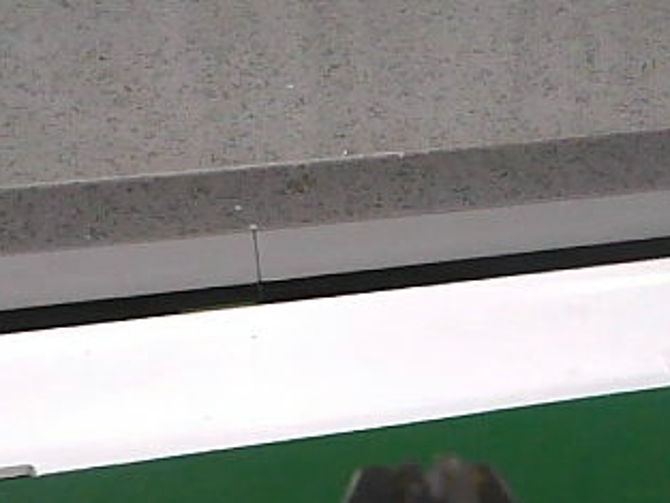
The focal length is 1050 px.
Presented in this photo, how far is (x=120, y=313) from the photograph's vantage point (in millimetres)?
602

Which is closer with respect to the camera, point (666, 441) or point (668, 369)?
point (666, 441)

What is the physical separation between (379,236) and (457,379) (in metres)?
0.095

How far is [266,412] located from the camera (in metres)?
0.534

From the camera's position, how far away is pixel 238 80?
1.998 feet

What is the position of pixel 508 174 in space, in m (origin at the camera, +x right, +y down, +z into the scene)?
(0.093, -0.042, 0.560)

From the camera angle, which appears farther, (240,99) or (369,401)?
(240,99)

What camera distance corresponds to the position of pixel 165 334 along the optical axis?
1.915 ft

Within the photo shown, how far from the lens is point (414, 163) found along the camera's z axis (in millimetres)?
549

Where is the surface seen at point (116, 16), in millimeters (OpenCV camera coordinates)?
(-135, -146, 677)

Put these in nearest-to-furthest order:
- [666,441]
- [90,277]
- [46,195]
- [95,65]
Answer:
1. [666,441]
2. [46,195]
3. [90,277]
4. [95,65]

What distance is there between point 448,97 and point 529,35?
91 millimetres

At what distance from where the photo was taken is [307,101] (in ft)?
1.927

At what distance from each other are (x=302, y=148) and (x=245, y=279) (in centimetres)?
9.2

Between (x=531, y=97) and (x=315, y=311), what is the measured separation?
171 mm

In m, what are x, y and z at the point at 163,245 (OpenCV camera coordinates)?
(-0.091, -0.003, 0.572)

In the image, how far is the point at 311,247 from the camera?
58.9cm

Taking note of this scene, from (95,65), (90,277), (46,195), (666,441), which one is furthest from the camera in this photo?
(95,65)

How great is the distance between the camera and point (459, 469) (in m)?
0.113

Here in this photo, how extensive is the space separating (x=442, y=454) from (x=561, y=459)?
4.8 centimetres

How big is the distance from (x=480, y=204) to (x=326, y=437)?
193mm

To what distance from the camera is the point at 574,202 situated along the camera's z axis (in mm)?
582
